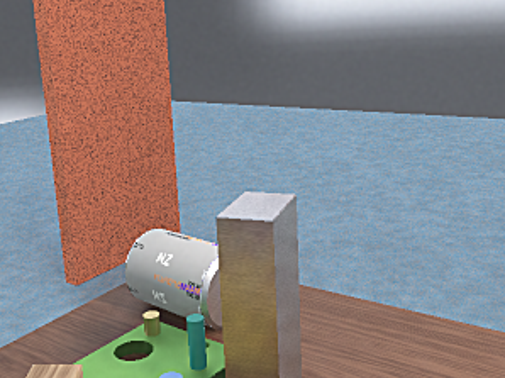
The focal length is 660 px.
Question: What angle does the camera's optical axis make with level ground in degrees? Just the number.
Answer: 16

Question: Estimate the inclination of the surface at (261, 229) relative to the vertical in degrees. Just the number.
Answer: 1

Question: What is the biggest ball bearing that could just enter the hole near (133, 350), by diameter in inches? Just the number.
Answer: 1.3

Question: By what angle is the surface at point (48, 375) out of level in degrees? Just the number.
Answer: 0

